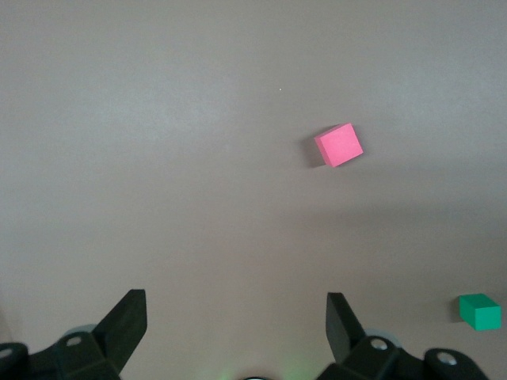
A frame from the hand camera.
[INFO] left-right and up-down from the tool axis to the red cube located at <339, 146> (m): right 0.16 and up 0.11
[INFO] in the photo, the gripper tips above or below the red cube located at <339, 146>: below
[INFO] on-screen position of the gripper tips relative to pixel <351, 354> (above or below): above
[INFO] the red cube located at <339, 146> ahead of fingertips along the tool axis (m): 0.39
